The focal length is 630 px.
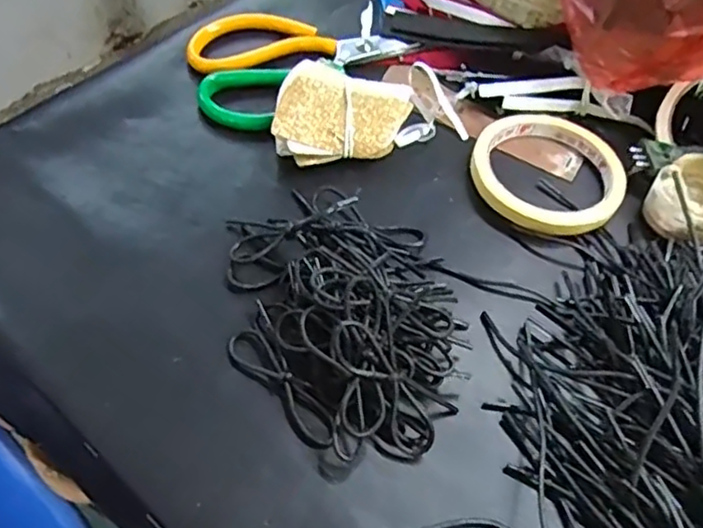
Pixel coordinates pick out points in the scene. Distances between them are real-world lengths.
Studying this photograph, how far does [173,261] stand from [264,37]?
19.2 centimetres

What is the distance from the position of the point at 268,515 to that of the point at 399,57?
1.041 ft

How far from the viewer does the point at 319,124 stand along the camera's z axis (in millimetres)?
388

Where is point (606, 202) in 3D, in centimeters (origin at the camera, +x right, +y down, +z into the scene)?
(15.4, -3.7, 38.0)

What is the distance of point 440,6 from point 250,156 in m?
0.187

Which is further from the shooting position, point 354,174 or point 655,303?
point 354,174

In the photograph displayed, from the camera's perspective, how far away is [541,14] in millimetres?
441

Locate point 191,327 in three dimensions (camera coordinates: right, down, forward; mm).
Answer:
(-84, 33, 331)

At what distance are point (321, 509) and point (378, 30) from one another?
13.16 inches

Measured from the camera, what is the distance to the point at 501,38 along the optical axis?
453 millimetres

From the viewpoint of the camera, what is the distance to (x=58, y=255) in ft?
1.138

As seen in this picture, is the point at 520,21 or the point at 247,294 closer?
the point at 247,294

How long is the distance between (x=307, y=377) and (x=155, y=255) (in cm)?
11.4

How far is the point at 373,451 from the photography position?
30.2cm

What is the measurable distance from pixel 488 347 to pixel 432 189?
0.360ft

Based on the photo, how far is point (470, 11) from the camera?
1.492 feet

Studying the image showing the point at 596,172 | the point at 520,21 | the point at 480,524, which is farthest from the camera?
the point at 520,21

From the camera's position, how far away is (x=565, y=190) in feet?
1.301

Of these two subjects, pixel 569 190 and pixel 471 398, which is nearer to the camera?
pixel 471 398

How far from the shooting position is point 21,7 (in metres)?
1.137

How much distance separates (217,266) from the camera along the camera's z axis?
0.354 meters

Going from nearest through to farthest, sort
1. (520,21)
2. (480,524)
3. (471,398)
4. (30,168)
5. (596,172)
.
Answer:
(480,524) < (471,398) < (30,168) < (596,172) < (520,21)

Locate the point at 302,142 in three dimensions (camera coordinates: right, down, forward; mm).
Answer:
(-30, -73, 378)
